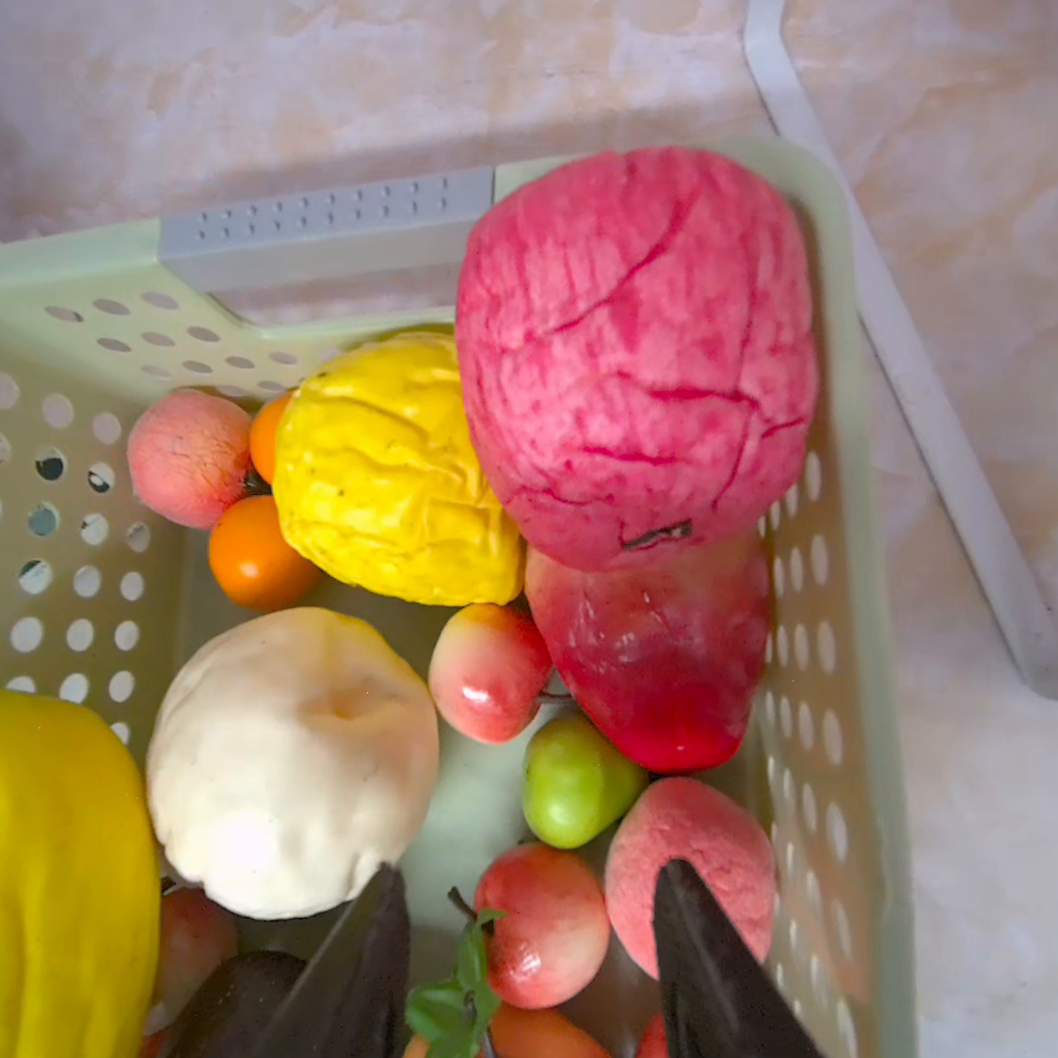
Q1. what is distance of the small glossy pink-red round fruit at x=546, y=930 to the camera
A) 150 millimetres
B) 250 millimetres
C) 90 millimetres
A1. A

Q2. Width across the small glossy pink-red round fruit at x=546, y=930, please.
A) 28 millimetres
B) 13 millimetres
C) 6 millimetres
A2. A

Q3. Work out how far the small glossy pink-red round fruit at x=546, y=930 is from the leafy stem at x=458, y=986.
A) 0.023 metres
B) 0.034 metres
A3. A

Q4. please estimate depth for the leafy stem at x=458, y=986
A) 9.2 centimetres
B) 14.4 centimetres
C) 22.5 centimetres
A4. B

